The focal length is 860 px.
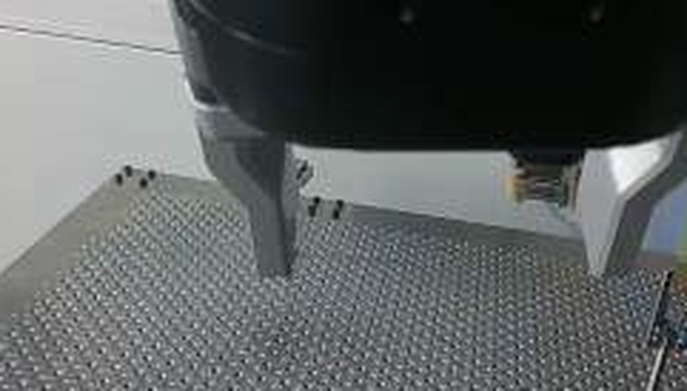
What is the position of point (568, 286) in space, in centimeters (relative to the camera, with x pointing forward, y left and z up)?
(93.2, -24.5, -9.9)

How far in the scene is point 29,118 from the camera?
163.2cm

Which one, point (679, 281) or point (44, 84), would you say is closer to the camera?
point (679, 281)

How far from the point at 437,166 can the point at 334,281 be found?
0.659 metres

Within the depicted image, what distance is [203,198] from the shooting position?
1053 millimetres

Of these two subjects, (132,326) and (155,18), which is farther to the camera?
(155,18)

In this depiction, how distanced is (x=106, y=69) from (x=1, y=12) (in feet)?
0.718

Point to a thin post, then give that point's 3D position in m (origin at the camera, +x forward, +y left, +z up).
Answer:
(657,375), at (0.650, -0.239, -0.137)

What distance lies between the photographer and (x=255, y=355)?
2.502ft

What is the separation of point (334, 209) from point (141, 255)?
0.253 m

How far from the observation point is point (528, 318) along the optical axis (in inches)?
34.05

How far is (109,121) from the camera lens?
5.264 ft

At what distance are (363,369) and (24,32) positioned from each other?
3.574ft

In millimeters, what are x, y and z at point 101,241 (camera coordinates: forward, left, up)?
(928, 256, -49)

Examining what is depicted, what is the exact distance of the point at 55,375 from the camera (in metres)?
0.711

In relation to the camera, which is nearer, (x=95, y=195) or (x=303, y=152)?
(x=95, y=195)

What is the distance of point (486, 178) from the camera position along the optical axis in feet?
4.950

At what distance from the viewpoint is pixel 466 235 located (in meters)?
1.028
